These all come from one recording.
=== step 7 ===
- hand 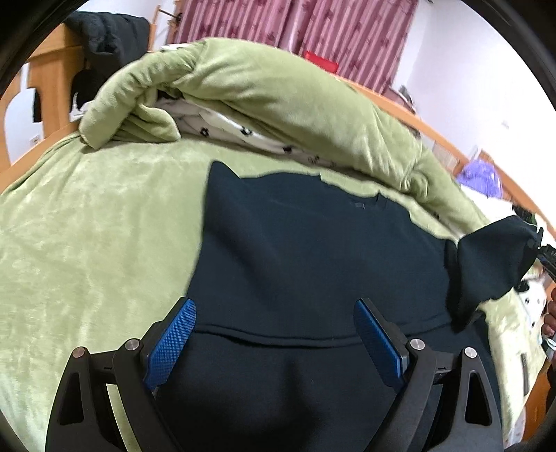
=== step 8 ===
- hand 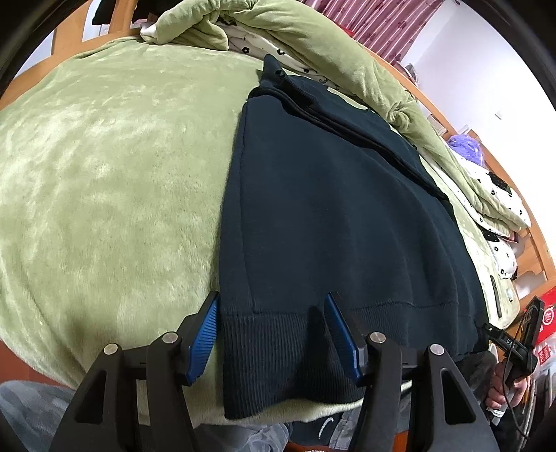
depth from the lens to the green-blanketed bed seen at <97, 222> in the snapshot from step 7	21.4 cm
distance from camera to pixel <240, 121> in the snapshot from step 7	40.0 cm
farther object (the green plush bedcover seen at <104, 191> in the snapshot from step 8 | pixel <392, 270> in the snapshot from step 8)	pixel <392, 270> in the snapshot from step 8
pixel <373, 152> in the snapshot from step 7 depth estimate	44.4 cm
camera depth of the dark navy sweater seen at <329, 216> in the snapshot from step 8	17.2 cm
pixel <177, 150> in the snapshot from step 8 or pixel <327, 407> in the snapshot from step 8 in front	pixel <327, 407> in the snapshot from step 8
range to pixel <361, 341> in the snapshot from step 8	7.1 cm
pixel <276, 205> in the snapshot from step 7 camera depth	30.7 cm
